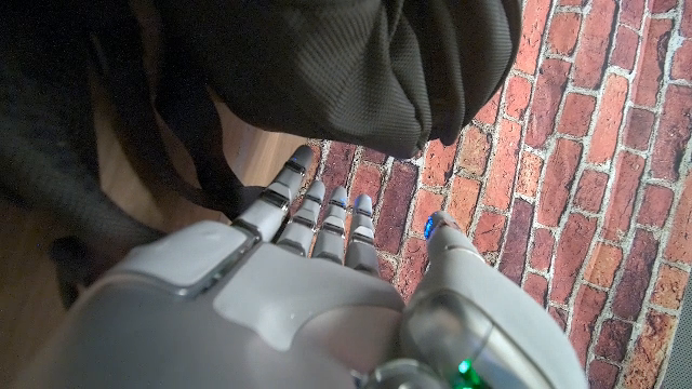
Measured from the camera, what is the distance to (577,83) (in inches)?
20.52

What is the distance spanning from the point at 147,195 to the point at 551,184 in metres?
0.682

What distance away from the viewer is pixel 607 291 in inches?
20.81

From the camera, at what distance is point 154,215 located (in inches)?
5.37

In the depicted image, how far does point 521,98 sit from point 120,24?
64.5 centimetres

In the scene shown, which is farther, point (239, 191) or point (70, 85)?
point (239, 191)

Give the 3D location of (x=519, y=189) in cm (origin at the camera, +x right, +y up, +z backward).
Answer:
(36.6, 2.7, -52.0)

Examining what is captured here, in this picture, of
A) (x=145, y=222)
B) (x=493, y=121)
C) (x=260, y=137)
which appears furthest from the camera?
(x=493, y=121)

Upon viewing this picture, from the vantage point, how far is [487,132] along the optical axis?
50.9 centimetres

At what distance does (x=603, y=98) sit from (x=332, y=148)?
1.944 ft

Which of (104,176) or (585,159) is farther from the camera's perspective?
(585,159)

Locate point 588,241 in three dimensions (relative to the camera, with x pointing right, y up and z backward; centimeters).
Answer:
(52.1, -7.8, -52.5)

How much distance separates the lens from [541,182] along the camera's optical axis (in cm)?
52.8

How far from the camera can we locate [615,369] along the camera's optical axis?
1.761 feet

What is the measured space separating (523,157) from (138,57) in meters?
0.628

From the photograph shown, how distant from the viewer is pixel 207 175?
14.3 cm

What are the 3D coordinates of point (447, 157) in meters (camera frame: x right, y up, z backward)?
(0.205, 0.090, -0.510)

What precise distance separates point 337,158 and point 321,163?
0.035 metres

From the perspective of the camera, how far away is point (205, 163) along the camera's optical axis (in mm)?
139

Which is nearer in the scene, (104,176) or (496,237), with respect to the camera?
(104,176)

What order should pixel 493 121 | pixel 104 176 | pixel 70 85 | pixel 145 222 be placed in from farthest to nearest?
pixel 493 121 → pixel 145 222 → pixel 104 176 → pixel 70 85

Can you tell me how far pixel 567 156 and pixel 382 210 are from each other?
42.0 centimetres

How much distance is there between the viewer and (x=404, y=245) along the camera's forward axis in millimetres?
513
